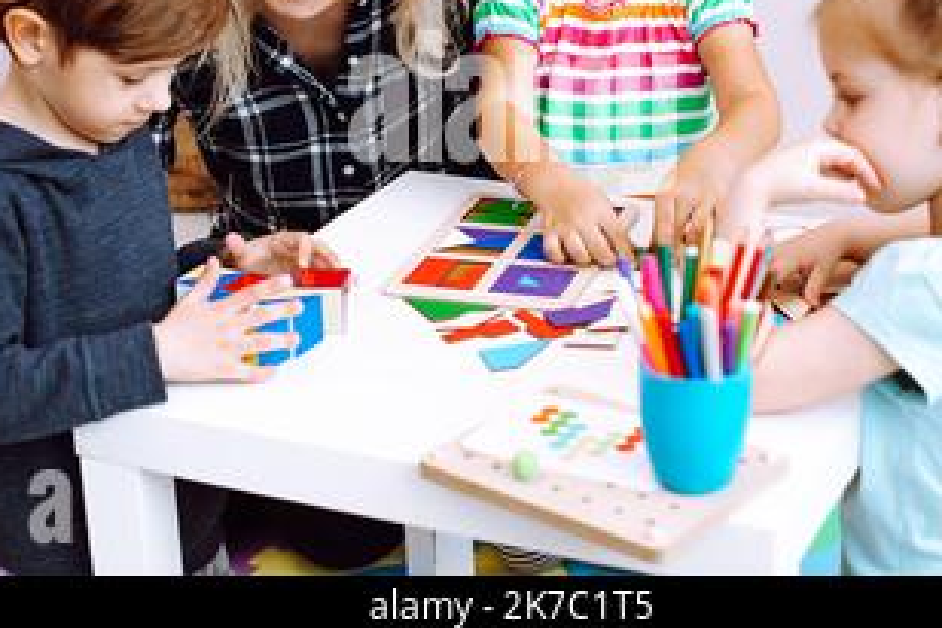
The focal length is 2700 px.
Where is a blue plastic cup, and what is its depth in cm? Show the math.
Position in the image: (693, 428)
Endpoints: (693, 379), (696, 492)
Apparent size = sqrt((696 - 693)^2 + (492 - 379)^2) = 113 px
Physical size: about 8.4 cm
Depth = focal length * physical size / apparent size = 2700 * 8.4 / 113 = 200.7 cm
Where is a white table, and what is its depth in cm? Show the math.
Position in the image: (413, 413)
Endpoints: (77, 431), (852, 455)
Apparent size = sqrt((852 - 77)^2 + (455 - 431)^2) = 775 px
Physical size: about 62.5 cm
Depth = focal length * physical size / apparent size = 2700 * 62.5 / 775 = 217.7 cm
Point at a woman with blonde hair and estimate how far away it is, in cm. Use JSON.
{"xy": [330, 22], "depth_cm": 290.4}
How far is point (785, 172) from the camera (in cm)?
226.4
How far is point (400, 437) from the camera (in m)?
2.13
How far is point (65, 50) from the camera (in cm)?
229.8
